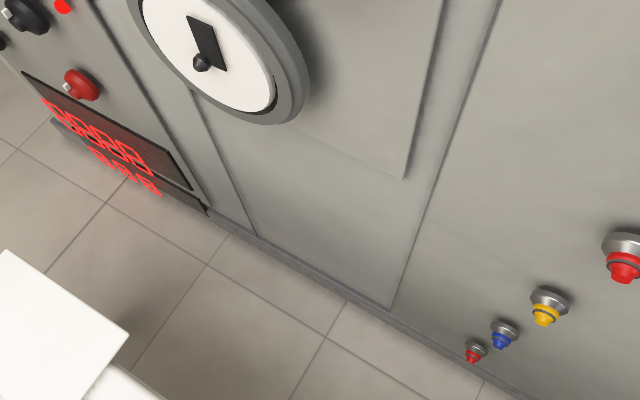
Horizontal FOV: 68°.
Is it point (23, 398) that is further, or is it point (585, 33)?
point (23, 398)

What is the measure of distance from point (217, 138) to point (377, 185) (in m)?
0.427

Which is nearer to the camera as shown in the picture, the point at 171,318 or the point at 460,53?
the point at 460,53

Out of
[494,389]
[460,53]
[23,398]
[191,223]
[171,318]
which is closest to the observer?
[460,53]

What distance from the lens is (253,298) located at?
1649 mm

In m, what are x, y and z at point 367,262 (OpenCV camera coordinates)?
(0.123, 0.161, 1.223)

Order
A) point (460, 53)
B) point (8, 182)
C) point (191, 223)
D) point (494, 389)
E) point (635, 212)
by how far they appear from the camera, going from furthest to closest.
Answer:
1. point (8, 182)
2. point (191, 223)
3. point (494, 389)
4. point (635, 212)
5. point (460, 53)

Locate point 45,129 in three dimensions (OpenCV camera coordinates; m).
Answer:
(-1.168, -0.300, 2.016)

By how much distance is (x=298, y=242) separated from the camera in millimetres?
1426

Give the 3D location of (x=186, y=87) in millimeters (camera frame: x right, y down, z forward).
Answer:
(-258, -218, 917)

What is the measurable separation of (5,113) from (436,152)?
210.5 centimetres

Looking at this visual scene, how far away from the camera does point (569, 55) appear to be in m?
0.409

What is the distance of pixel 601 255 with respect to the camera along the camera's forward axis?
62.2 centimetres

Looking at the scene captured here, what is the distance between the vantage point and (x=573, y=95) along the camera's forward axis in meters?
0.440

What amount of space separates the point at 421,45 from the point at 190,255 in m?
1.415

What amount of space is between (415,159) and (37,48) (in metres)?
1.048

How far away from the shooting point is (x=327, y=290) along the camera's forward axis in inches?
64.86

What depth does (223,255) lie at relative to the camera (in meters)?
1.724

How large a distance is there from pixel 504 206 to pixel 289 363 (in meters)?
1.098

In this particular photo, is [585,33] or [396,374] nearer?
[585,33]

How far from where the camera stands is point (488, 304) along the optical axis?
97.3cm

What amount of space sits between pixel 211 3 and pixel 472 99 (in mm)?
308

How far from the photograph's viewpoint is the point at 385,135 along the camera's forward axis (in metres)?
0.667
